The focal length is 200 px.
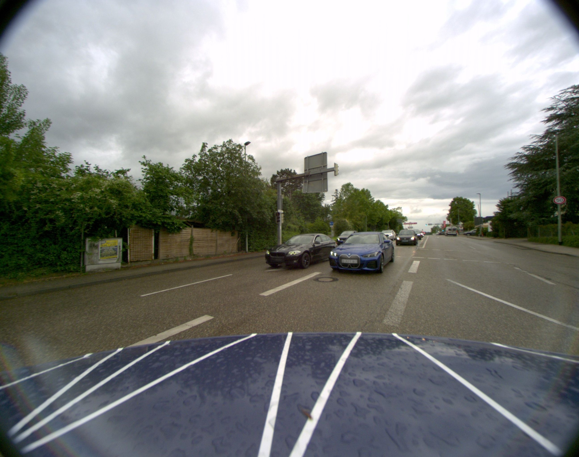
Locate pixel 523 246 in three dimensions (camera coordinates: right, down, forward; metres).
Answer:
(18.33, 1.25, 15.98)

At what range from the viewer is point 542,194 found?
2008cm

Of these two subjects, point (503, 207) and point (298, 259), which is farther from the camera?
point (503, 207)

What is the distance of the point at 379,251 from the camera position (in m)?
7.37

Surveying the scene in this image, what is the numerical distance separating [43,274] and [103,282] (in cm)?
221

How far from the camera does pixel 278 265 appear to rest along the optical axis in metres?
8.24

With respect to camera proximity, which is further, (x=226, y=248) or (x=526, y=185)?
(x=526, y=185)

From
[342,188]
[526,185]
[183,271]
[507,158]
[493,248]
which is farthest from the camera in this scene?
[342,188]

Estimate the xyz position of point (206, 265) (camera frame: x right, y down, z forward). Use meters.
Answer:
(-4.52, 1.87, 10.98)

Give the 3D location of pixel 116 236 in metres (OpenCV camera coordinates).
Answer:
(-8.17, 0.26, 9.55)

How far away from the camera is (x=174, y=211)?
14502 millimetres

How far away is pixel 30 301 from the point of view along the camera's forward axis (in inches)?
228

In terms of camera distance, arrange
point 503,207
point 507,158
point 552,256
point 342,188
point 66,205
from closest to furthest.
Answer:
point 66,205, point 552,256, point 507,158, point 503,207, point 342,188

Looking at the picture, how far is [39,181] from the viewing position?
6958 mm

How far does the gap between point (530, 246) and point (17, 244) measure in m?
29.3

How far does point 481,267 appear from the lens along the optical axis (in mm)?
8243

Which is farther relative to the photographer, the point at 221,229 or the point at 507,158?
the point at 507,158

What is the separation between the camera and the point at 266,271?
29.1 feet

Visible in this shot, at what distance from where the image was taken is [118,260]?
9.10 m

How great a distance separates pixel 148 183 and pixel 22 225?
5.03m

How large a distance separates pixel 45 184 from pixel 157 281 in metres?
5.29

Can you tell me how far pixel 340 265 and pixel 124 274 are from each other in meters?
9.16

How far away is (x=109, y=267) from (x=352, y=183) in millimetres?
39198
